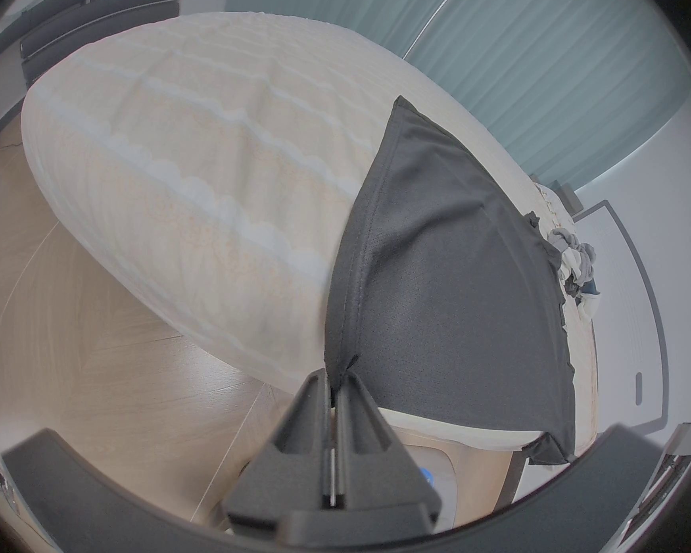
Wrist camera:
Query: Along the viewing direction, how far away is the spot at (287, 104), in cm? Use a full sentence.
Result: From the viewpoint of this photo, the spot at (287, 104) is 16 cm away.
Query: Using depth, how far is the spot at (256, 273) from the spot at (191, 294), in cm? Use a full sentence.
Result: Going straight from the spot at (256, 273) to the spot at (191, 294) covers 4 cm.
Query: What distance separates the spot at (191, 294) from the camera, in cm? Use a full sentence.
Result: The distance between the lens and the spot at (191, 294) is 10 cm.
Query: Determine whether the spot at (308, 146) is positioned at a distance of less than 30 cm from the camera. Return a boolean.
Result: true
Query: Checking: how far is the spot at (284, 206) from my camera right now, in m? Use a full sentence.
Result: From where the picture was taken, the spot at (284, 206) is about 0.12 m away.
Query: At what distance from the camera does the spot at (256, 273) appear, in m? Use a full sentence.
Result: Relative to the camera, the spot at (256, 273) sits at a depth of 0.11 m.
